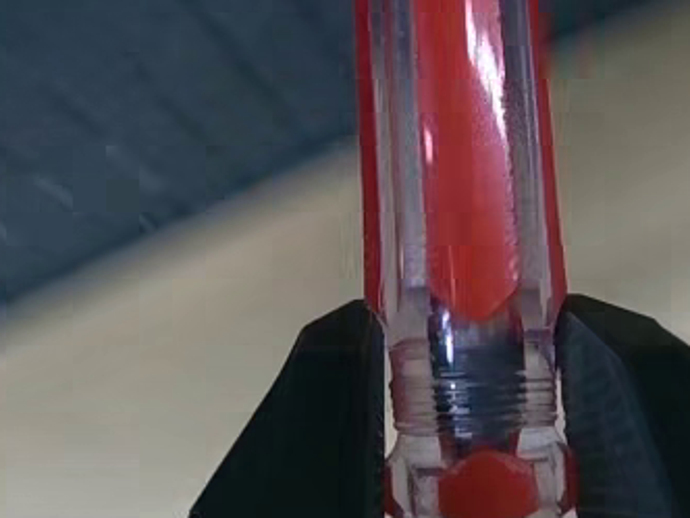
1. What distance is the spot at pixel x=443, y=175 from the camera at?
9.4cm
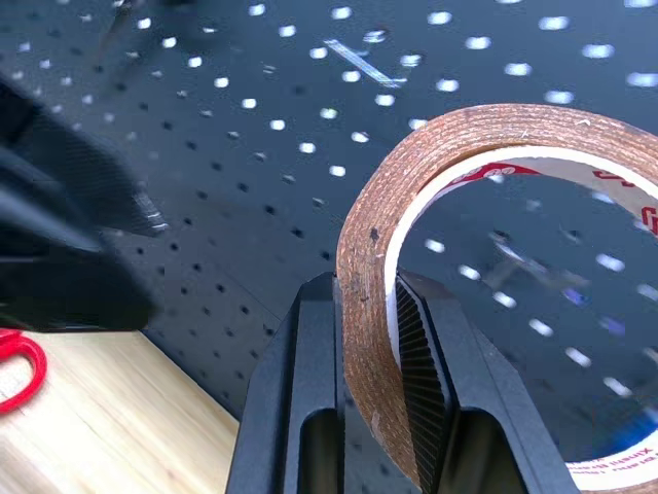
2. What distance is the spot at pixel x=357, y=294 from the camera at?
10.2cm
